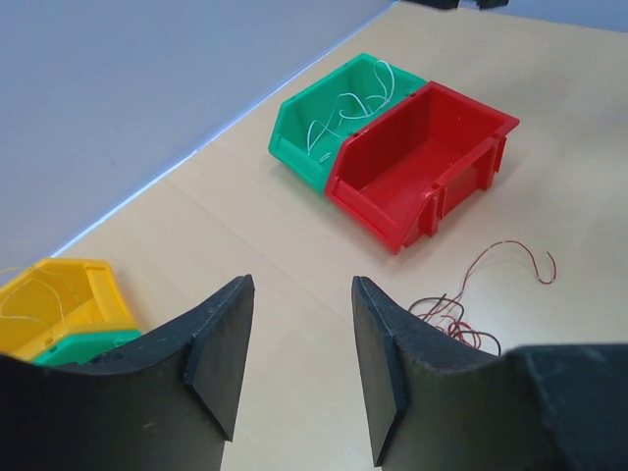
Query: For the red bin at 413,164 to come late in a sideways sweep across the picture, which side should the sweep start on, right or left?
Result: left
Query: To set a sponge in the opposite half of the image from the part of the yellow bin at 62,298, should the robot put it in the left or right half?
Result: right
